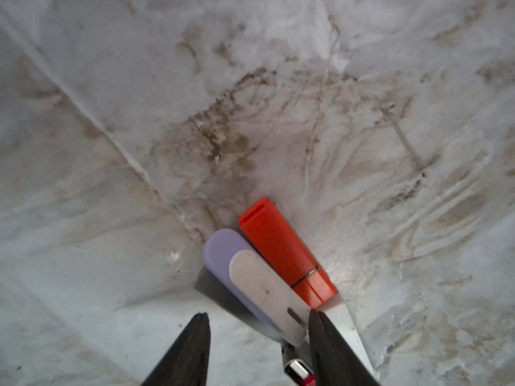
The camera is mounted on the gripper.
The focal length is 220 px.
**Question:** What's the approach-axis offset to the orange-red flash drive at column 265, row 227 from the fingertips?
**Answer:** 16 millimetres.

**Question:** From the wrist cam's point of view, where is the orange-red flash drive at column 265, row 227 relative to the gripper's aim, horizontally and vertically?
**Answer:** Right: 2 millimetres / up: 36 millimetres.

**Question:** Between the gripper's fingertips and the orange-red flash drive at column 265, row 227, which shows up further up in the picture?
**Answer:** The orange-red flash drive at column 265, row 227.

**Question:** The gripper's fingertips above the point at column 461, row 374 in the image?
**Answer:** Yes.

